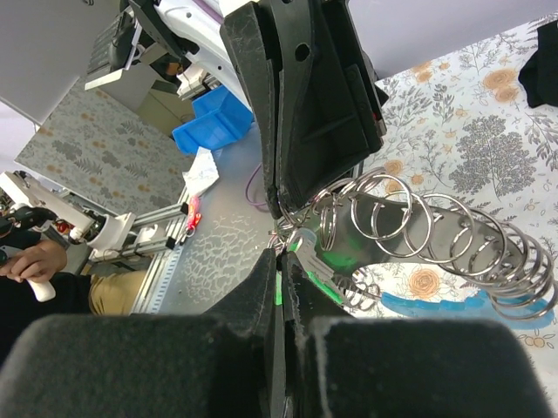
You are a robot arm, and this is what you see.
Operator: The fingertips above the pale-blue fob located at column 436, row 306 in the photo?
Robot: Yes.
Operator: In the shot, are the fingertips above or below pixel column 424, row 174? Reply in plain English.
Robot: In the shot, the fingertips are below pixel column 424, row 174.
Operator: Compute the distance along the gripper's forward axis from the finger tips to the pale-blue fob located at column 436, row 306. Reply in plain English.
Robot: Depth-wise, along the approach, the pale-blue fob located at column 436, row 306 lies in front of the fingers by 0.10 metres.
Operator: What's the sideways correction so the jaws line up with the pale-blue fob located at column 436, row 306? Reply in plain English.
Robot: To be in line with the pale-blue fob located at column 436, row 306, the fingertips should slide 0.19 metres right.
